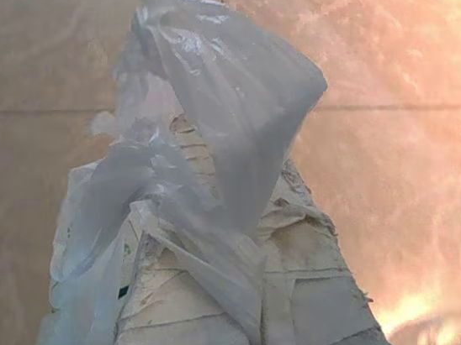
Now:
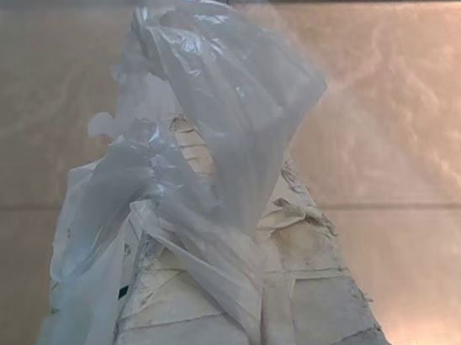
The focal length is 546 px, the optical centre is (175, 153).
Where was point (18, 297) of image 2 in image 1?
[38, 178]
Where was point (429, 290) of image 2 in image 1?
[388, 168]
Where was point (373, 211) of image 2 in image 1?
[342, 111]
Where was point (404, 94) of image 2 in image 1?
[372, 22]
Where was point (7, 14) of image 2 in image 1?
out of view
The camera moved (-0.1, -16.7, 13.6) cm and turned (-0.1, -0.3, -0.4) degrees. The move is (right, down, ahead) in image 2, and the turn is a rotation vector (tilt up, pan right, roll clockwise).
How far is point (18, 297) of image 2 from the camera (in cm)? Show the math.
Match in image 1: (38, 178)
Lens distortion: small
Corrected for the turn = (38, 178) rotated by (0.1, 0.3, 0.4) degrees = (41, 176)
Shift in y = 176 − 297 = -121 px
Pixels from centre = 176 − 153 = 23 px
Depth = (focal length × move down − pixels from centre × move ahead) ÷ shift = (546 × (-16.7) − 23 × 13.6) ÷ (-121) = (-9118.2 − 312.8) ÷ (-121) = -9431 ÷ (-121) = 77.9 cm
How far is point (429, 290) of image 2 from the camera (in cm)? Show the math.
Match in image 1: (388, 168)
Lens distortion: small
Corrected for the turn = (388, 168) rotated by (0.1, 0.3, 0.4) degrees = (391, 169)
Shift in y = 169 − 290 = -121 px
Pixels from centre = 169 − 153 = 16 px
Depth = (focal length × move down − pixels from centre × move ahead) ÷ shift = (546 × (-16.7) − 16 × 13.6) ÷ (-121) = (-9118.2 − 217.6) ÷ (-121) = -9335.8 ÷ (-121) = 77.2 cm
